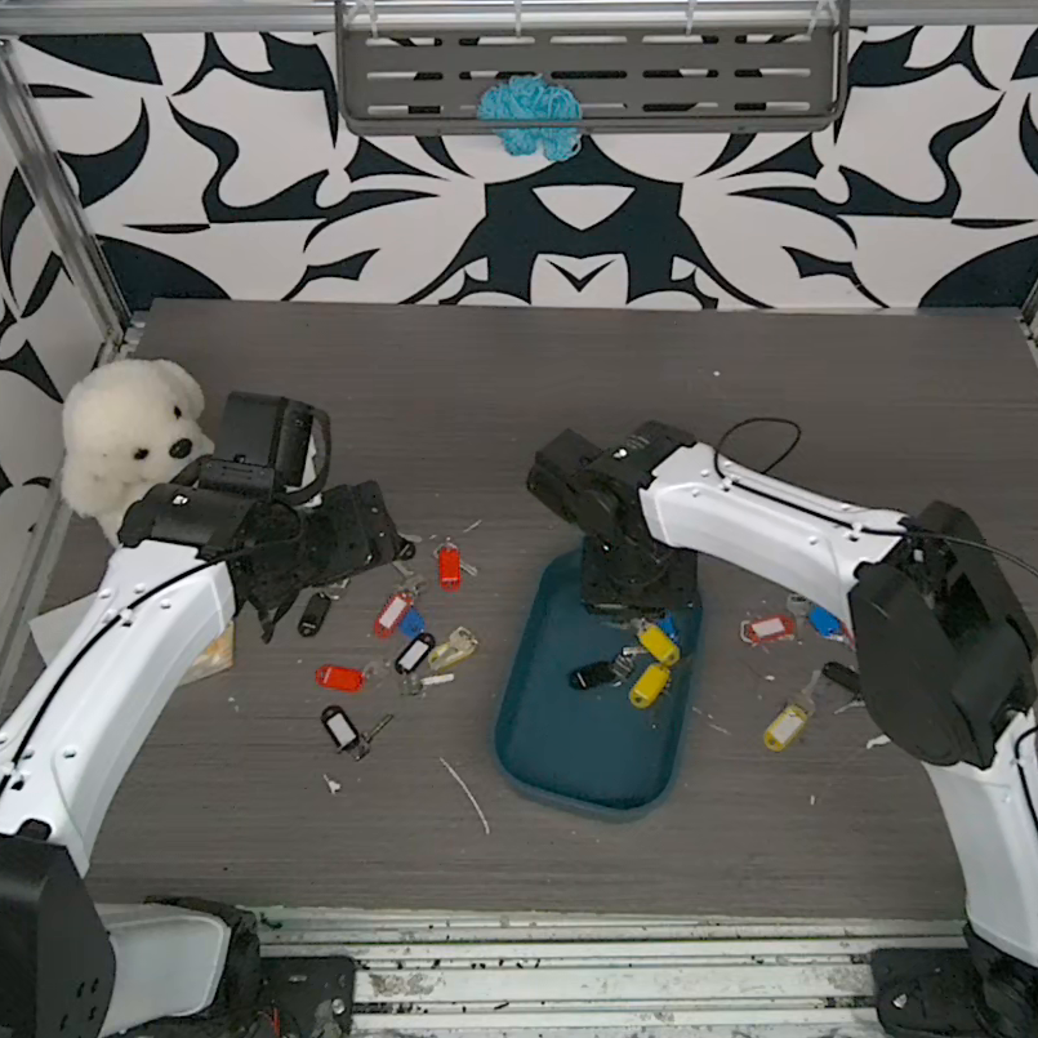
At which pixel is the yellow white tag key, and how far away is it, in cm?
(788, 725), 89.7 cm
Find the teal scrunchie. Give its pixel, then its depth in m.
(519, 98), 0.923 m
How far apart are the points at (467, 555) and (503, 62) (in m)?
0.49
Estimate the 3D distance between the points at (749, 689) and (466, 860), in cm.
30.1
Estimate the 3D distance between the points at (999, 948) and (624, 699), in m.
0.36
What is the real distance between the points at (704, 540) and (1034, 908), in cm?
31.1
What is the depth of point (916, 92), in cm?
103.5
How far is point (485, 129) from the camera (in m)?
0.94
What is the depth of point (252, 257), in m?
1.19
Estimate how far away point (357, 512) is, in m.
0.75
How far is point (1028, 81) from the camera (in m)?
1.03
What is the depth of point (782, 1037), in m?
0.75
